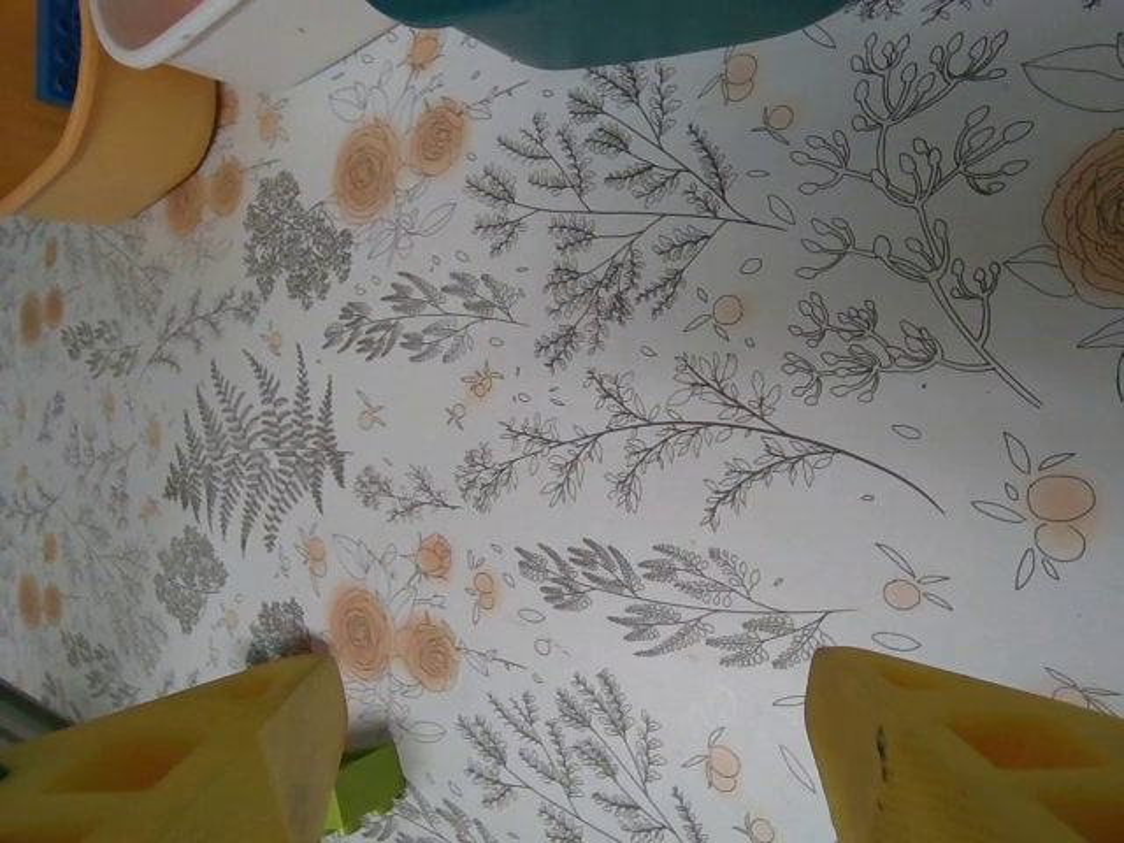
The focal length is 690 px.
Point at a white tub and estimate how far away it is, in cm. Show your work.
Pixel: (264, 44)
Edges: (106, 45), (360, 45)
Size in the image = 360 - 106 = 254 px
True size ≈ 10.0 cm
Distance = focal length * true size / size in the image = 690 * 10.0 / 254 = 27.2 cm
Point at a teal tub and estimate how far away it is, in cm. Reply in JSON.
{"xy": [545, 34], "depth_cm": 18.3}
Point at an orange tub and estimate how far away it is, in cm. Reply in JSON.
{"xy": [95, 162], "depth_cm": 31.5}
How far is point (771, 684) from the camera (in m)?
0.193
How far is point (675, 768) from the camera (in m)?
0.210
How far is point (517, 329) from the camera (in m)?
0.243
